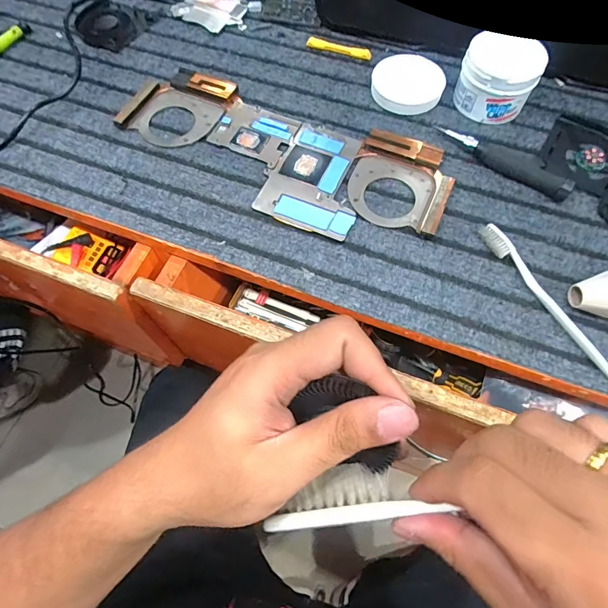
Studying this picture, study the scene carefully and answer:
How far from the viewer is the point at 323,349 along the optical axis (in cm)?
17.1

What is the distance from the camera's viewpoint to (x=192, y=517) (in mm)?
176

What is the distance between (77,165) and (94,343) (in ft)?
2.637

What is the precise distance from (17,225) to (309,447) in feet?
2.059

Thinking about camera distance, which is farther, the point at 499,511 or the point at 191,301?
the point at 191,301

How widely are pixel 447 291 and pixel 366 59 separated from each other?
1.024 ft

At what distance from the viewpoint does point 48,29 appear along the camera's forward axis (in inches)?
20.33

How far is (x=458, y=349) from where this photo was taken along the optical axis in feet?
1.099

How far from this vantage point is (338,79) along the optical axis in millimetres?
471

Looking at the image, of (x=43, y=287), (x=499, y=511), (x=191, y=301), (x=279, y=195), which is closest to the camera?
(x=499, y=511)

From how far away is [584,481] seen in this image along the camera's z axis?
0.457 ft

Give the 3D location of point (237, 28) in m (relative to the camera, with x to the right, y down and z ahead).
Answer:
(-0.084, -0.346, 0.510)

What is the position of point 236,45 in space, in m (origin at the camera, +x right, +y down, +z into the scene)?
(-0.084, -0.319, 0.499)

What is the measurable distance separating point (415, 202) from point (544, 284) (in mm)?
136

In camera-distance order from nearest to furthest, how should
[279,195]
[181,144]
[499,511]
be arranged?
1. [499,511]
2. [279,195]
3. [181,144]

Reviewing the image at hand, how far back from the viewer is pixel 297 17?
519mm

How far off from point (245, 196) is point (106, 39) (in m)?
0.307

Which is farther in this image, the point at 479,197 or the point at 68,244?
the point at 68,244

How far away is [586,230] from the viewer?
1.238 ft

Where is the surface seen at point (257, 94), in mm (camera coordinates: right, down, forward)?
(-53, -238, 461)

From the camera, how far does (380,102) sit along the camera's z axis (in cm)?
45.1

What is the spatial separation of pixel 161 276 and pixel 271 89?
0.254 metres
